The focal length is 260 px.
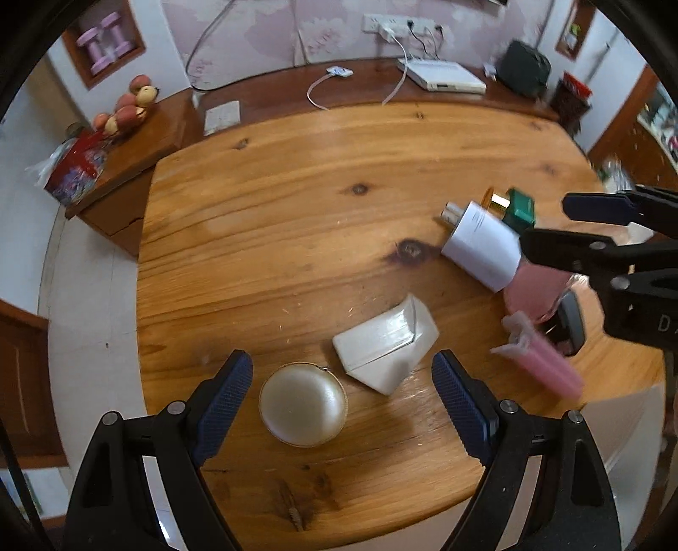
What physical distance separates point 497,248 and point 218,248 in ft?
0.700

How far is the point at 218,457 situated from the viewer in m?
0.139

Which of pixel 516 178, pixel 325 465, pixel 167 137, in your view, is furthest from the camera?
pixel 167 137

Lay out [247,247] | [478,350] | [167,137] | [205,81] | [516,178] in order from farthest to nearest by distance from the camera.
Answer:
[205,81], [167,137], [516,178], [247,247], [478,350]

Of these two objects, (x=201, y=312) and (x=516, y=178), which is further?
(x=516, y=178)

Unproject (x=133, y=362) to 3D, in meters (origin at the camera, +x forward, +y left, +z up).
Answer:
(0.774, 0.838, -0.318)

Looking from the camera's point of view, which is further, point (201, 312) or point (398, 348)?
point (201, 312)

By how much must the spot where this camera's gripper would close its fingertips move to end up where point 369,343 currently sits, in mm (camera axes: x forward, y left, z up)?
(14, -17, 1)

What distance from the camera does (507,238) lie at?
16.5cm

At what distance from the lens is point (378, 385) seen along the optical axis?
14.0 centimetres

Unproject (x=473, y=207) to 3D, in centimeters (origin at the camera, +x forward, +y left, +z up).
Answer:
(17.4, -10.1, 5.8)

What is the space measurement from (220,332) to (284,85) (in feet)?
3.173

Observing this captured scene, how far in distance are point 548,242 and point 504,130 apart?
28.2 centimetres

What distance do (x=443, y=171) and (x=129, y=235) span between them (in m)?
1.021

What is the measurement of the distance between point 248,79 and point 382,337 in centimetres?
117.1

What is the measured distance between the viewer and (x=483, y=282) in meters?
0.174

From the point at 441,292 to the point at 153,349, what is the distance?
8.94 inches

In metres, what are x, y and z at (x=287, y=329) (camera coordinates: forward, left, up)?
(0.171, 0.035, -0.031)

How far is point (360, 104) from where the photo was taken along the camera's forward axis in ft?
2.263

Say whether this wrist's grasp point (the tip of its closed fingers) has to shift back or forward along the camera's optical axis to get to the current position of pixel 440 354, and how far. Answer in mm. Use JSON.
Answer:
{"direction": "back", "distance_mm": 24}

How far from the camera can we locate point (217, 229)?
19.8 cm

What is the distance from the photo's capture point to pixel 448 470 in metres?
0.136

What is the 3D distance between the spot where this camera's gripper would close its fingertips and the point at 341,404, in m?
0.039

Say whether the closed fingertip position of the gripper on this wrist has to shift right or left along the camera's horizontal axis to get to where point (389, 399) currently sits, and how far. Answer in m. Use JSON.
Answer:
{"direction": "right", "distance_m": 0.032}

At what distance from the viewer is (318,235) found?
196mm

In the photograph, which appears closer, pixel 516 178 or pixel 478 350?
pixel 478 350

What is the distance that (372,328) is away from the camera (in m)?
0.147
